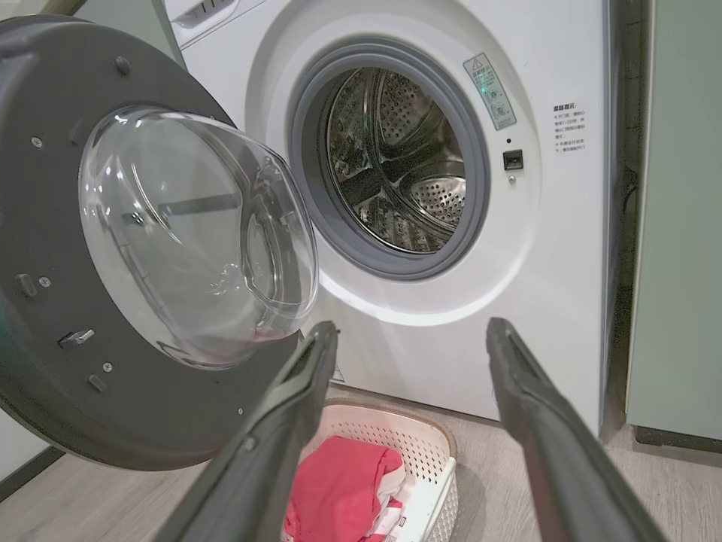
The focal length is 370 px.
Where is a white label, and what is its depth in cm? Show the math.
Location: (568, 111)
Opposite edges: (568, 102), (571, 153)
Size in the image = √((571 - 568)² + (153 - 102)²) = 51 px
True size ≈ 5.0 cm
Distance from the camera = focal length × true size / size in the image = 370 × 5.0 / 51 = 36.3 cm
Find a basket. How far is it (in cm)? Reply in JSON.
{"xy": [380, 426], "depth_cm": 60.8}
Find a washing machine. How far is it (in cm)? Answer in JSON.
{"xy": [397, 141], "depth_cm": 83.8}
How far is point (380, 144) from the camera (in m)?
0.844
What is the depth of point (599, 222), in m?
0.413
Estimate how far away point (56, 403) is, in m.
0.229
